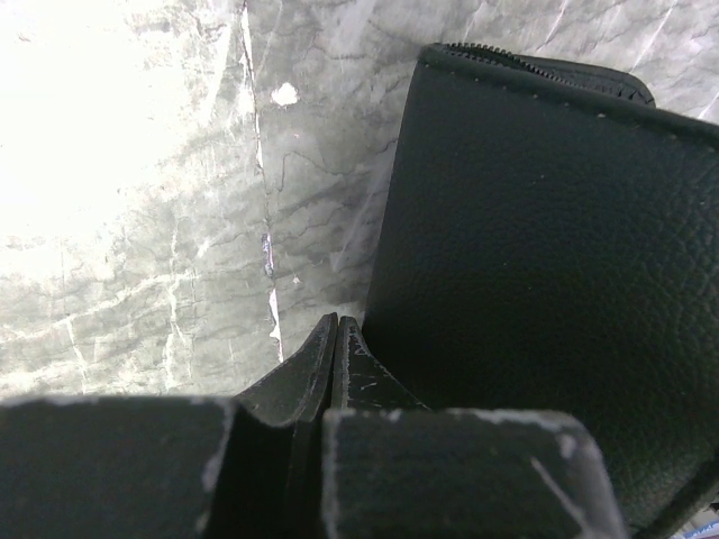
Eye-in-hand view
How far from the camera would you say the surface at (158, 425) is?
around 3.3 cm
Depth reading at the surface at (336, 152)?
around 13.1 cm
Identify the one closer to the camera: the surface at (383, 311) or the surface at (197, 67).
the surface at (197, 67)
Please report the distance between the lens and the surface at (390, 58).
around 12.0 cm
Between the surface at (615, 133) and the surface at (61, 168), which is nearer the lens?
the surface at (615, 133)
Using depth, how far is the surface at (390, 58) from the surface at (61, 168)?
around 9.3 cm
